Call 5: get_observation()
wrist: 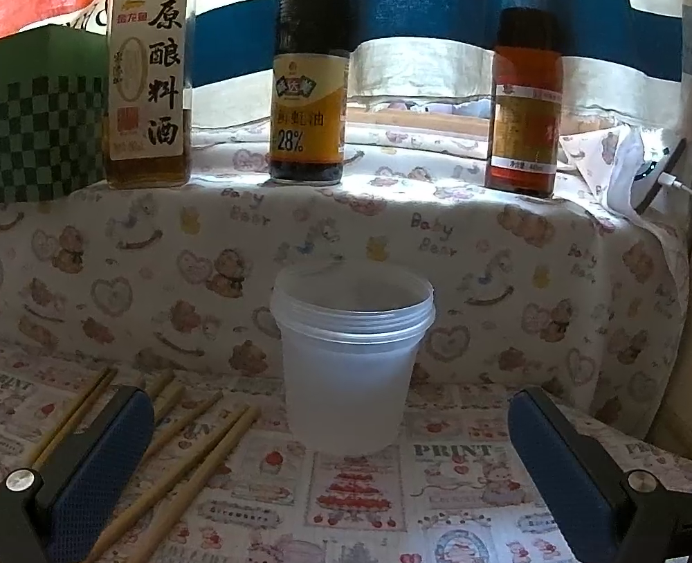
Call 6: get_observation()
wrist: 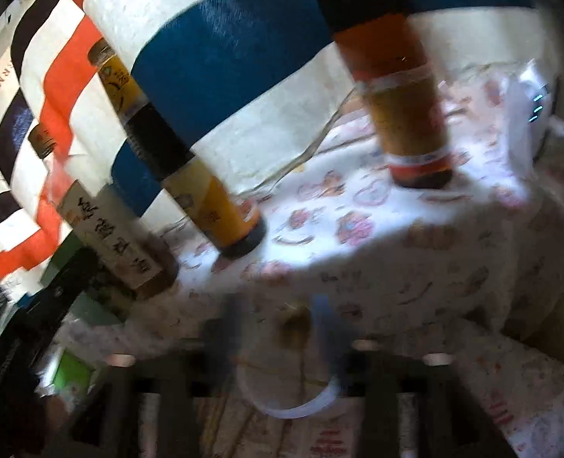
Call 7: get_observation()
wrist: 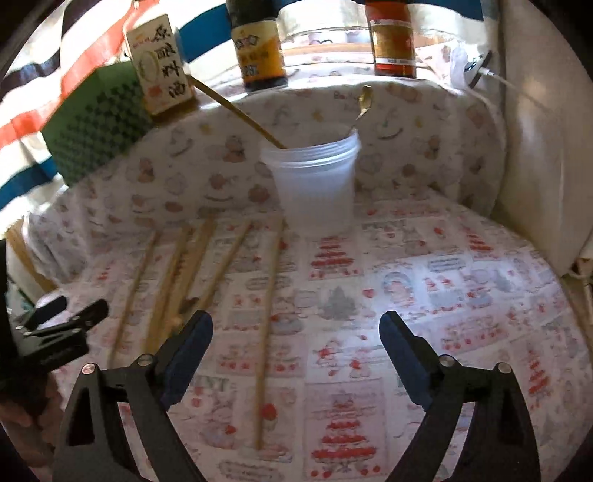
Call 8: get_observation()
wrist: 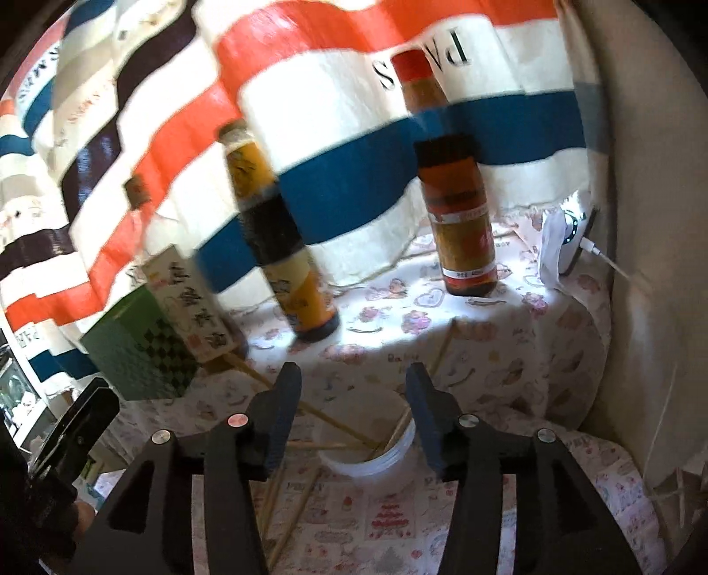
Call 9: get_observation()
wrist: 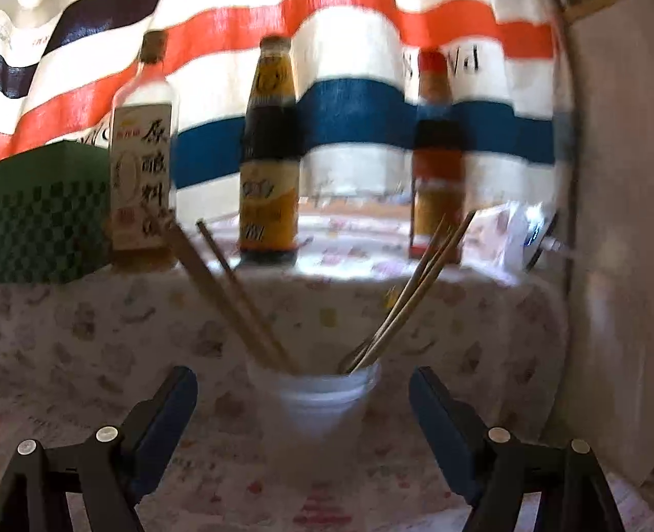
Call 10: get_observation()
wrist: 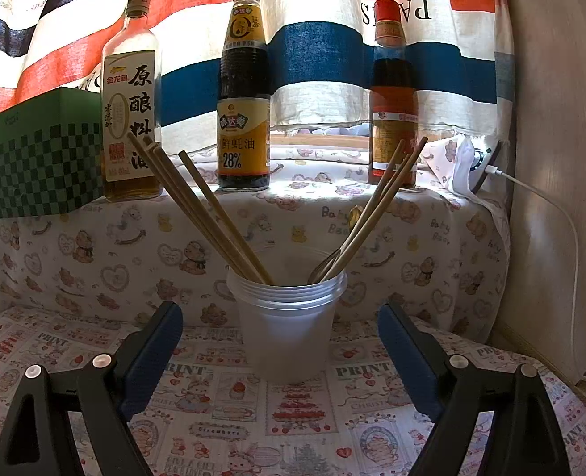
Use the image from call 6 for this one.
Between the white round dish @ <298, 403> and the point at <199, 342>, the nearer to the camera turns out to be the point at <199, 342>.
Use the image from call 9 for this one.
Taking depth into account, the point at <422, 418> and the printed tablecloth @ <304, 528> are 14.3 centimeters apart.
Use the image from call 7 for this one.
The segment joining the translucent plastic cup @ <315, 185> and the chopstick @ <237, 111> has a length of 11.1 centimeters.
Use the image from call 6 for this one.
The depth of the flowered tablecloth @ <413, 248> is 14.8 centimeters.
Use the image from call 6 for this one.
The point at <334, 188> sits 22.2 centimeters from the camera.
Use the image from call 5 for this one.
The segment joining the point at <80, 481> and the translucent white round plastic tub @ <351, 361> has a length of 16.3 centimeters.
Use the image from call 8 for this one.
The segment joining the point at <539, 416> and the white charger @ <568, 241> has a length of 21.4 centimeters.
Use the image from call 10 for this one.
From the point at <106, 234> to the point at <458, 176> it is 41.5 centimeters.
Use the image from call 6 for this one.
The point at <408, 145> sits 14.4 centimeters from the camera.
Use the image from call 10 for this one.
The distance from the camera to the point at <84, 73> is 25.7 centimeters.
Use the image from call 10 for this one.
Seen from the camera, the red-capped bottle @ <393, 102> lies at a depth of 27.9 centimeters.
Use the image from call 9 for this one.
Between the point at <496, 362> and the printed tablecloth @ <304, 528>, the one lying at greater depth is the point at <496, 362>.
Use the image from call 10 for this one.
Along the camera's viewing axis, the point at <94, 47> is 23.9 centimeters out.
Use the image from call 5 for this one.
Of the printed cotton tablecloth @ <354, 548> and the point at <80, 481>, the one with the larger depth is the printed cotton tablecloth @ <354, 548>.
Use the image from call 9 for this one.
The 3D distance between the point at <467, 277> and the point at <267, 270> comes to 19.2 centimeters.
